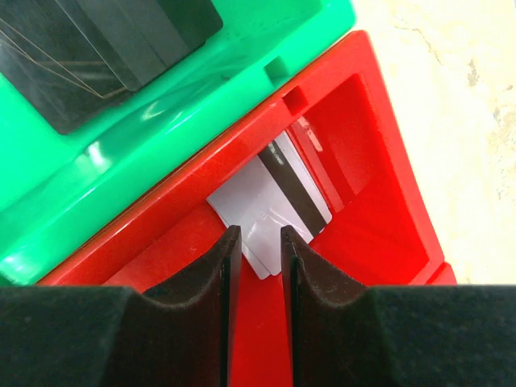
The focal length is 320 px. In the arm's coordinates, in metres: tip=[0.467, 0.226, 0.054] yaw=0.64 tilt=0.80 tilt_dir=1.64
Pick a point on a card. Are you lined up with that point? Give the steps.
Card: at (258, 205)
Spot straight below the gripper: (235, 215)
Error right in the image ≈ 0.013 m
Error up in the image ≈ 0.004 m
Image right, in the arm's axes = (cos(yaw), sin(yaw)) = (cos(0.64), sin(0.64)) = (0.802, 0.597)
Image up, in the arm's axes = (-sin(yaw), cos(yaw)) = (-0.597, 0.802)
Move = error right × image right + error up × image up = 0.013 × (0.802, 0.597) + 0.004 × (-0.597, 0.802) = (0.008, 0.011) m
Goal = tip + move = (0.467, 0.226) + (0.008, 0.011) = (0.475, 0.237) m
Length of the move = √(0.008² + 0.011²) = 0.014 m
Lined up (within 0.02 m)? 0.014 < 0.02, so yes
